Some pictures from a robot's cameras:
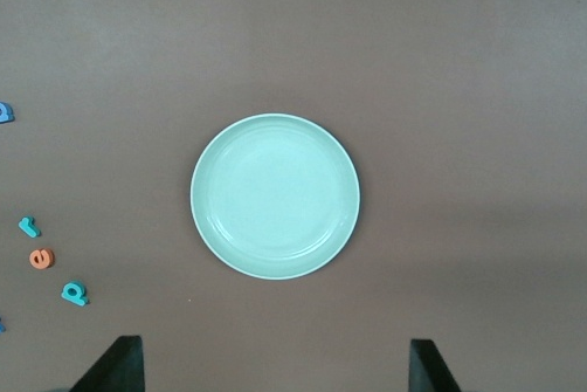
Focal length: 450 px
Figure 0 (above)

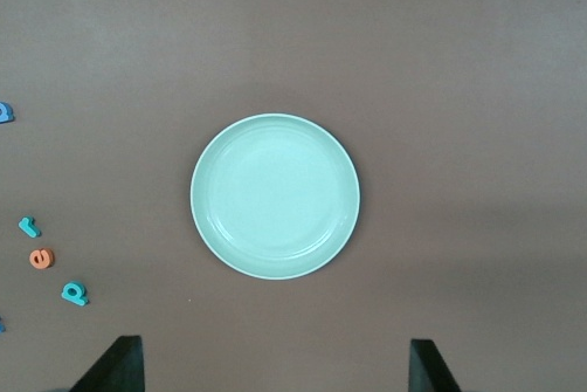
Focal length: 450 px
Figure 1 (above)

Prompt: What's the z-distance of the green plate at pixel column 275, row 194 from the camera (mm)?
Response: around 551mm

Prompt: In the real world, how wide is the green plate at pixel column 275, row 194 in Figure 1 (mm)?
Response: around 201mm

